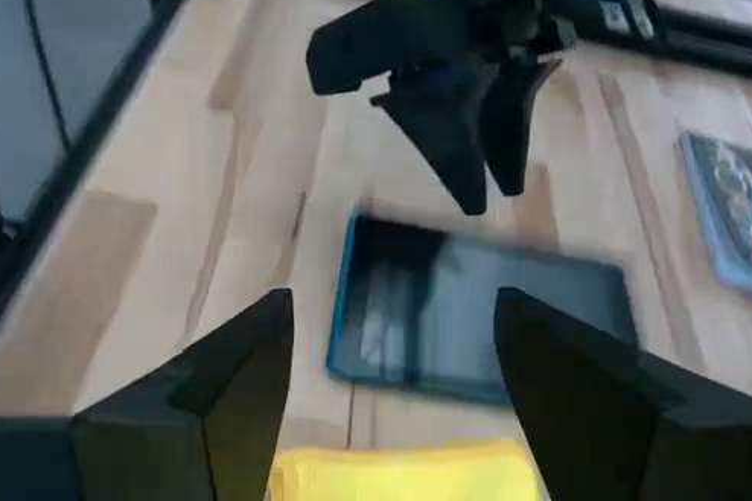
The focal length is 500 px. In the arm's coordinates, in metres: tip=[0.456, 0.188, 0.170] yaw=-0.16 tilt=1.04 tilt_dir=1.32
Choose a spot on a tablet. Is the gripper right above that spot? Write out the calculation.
Tablet: at (423, 274)
Spot straight below the gripper: (326, 478)
Gap right in the picture ≈ 0.058 m
Gap up in the picture ≈ 0.121 m
Picture right, in the arm's axes = (cos(yaw), sin(yaw)) = (cos(-0.16), sin(-0.16)) = (0.987, -0.159)
Picture up, in the arm's axes = (-sin(yaw), cos(yaw)) = (0.159, 0.987)
Move = gap right * picture right + gap up * picture up = 0.058 * (0.987, -0.159) + 0.121 * (0.159, 0.987) = (0.076, 0.110) m
Target = tip + move = (0.456, 0.188) + (0.076, 0.110) = (0.532, 0.298) m
Distance to move = sqrt(0.076^2 + 0.110^2) = 0.134 m
Lined up (within 0.02 m)? 0.134 >= 0.02, so no
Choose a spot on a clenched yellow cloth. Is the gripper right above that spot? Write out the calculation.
Clenched yellow cloth: at (478, 471)
Spot straight below the gripper: (326, 478)
Gap right in the picture ≈ 0.077 m
Gap up in the picture ≈ 0.006 m
Picture right, in the arm's axes = (cos(yaw), sin(yaw)) = (cos(-0.16), sin(-0.16)) = (0.987, -0.159)
Picture up, in the arm's axes = (-sin(yaw), cos(yaw)) = (0.159, 0.987)
Move = gap right * picture right + gap up * picture up = 0.077 * (0.987, -0.159) + 0.006 * (0.159, 0.987) = (0.077, -0.006) m
Target = tip + move = (0.456, 0.188) + (0.077, -0.006) = (0.533, 0.182) m
Distance to move = sqrt(0.077^2 + (-0.006)^2) = 0.077 m
Lined up (within 0.02 m)? 0.077 >= 0.02, so no
